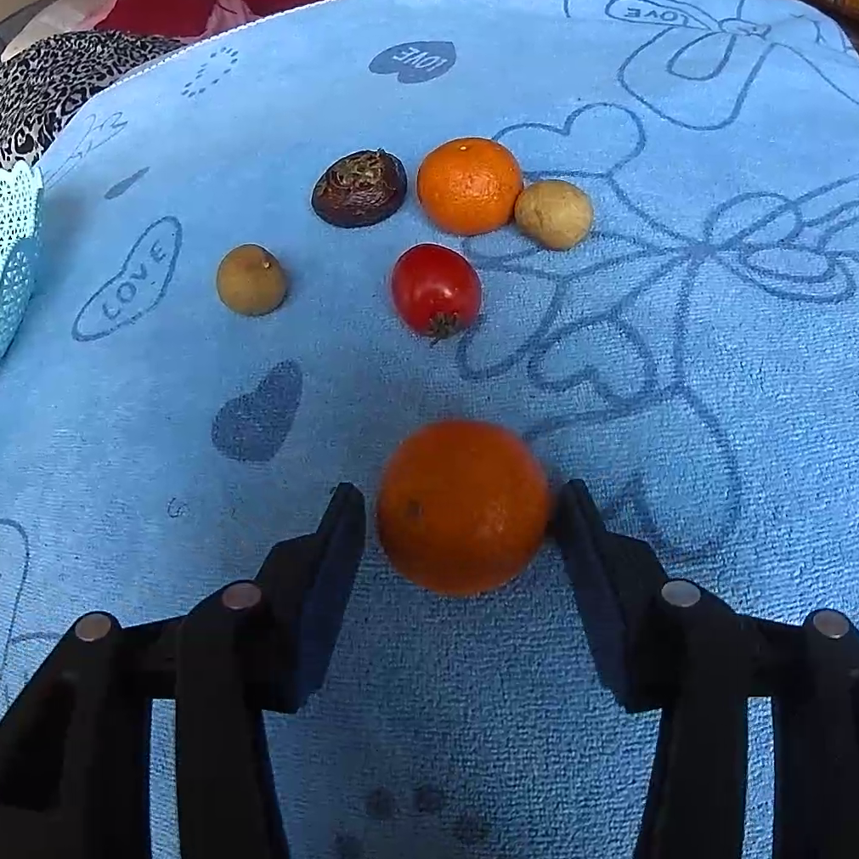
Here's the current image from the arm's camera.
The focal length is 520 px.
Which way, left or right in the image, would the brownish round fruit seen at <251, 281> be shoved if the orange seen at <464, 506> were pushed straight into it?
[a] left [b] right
a
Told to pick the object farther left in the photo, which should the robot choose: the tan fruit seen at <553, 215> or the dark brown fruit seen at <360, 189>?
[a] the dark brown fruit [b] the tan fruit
a
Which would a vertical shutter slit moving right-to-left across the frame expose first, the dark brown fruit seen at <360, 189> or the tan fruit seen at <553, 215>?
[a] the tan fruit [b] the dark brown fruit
a
